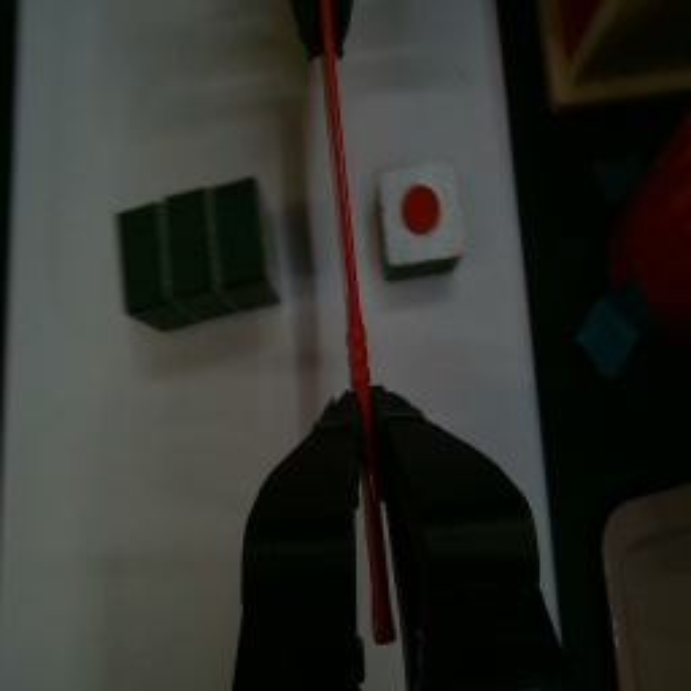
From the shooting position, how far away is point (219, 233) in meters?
0.179

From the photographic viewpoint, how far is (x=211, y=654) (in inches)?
7.86

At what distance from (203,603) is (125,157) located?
0.595 ft

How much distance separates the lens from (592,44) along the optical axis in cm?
18.5

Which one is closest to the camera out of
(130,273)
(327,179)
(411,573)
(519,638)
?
(519,638)

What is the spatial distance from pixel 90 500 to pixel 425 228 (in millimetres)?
194

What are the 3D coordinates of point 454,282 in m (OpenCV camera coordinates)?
(0.055, -0.025, 0.216)

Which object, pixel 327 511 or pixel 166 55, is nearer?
pixel 327 511

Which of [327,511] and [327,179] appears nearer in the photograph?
[327,511]

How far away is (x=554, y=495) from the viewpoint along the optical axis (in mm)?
202

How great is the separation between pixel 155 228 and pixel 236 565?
0.123 m

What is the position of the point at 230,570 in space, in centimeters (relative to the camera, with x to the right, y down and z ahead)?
(-5.7, 8.2, 20.4)

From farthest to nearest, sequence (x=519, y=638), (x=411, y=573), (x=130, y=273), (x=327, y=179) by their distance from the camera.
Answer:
(x=327, y=179), (x=130, y=273), (x=411, y=573), (x=519, y=638)

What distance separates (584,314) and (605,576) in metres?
0.094

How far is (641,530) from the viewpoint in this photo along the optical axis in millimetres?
197

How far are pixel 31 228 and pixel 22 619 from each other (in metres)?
0.151

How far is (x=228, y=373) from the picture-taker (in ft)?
0.707

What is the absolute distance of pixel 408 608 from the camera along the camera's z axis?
0.334ft

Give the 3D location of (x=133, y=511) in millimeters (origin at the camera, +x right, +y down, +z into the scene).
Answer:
(-107, 62, 209)

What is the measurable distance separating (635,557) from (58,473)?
0.286m

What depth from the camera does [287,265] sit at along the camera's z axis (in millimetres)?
221

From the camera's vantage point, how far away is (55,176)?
0.760 feet

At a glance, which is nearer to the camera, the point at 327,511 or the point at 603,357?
the point at 327,511
